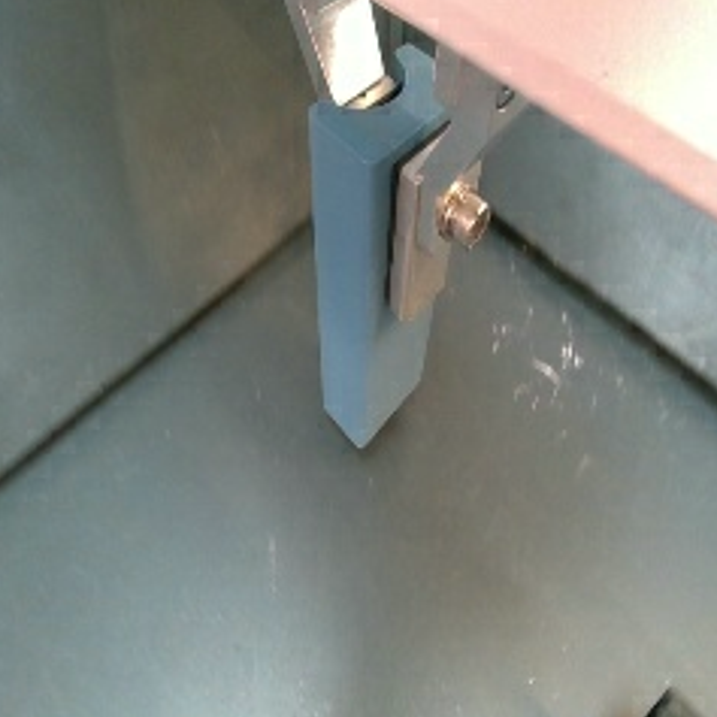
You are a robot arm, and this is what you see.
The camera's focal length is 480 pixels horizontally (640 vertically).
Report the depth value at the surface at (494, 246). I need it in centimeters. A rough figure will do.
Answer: 26 cm
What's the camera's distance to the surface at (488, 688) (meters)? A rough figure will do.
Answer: 0.16 m
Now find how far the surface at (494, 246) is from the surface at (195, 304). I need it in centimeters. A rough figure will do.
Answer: 16 cm
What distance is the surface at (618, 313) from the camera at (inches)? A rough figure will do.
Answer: 9 in
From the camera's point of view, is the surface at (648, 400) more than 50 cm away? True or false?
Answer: False
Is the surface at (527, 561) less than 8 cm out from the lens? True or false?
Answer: False
